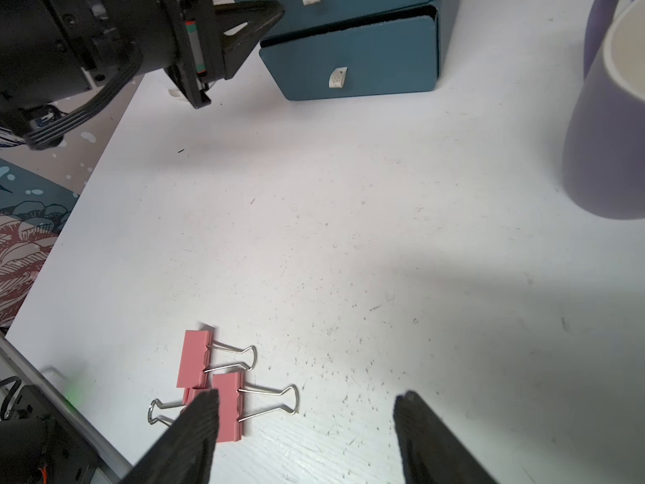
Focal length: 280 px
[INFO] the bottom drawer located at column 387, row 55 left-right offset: right: 3.0 in
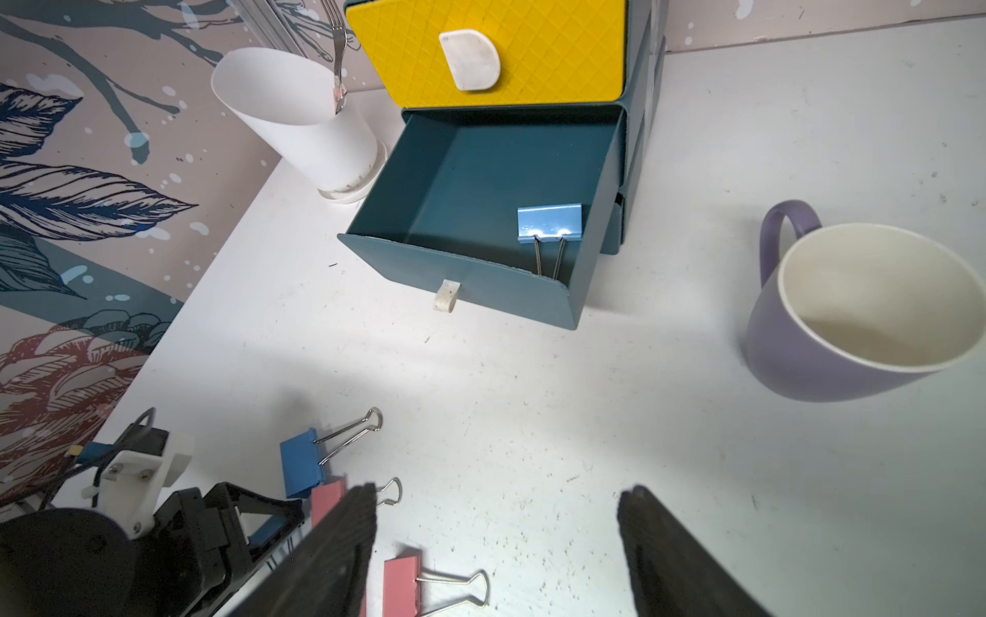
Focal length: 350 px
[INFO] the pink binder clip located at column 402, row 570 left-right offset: left: 2.9 in
